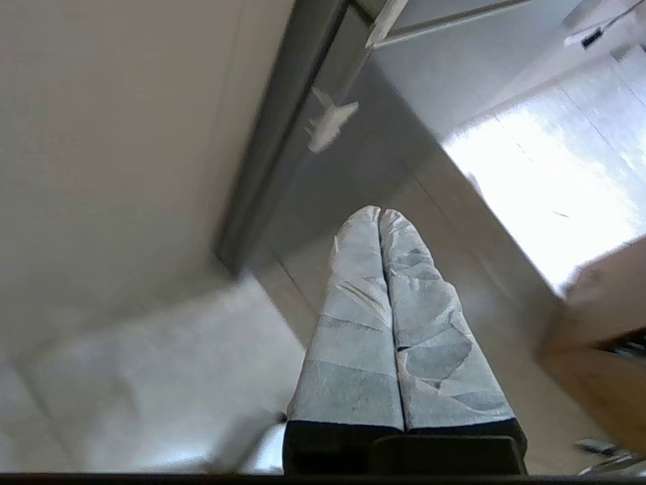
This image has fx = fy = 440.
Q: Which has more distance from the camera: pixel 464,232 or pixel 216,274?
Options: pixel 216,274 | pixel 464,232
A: pixel 464,232
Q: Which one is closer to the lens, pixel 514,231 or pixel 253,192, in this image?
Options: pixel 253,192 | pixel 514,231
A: pixel 253,192
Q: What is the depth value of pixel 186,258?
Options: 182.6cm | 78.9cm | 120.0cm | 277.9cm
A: 78.9cm
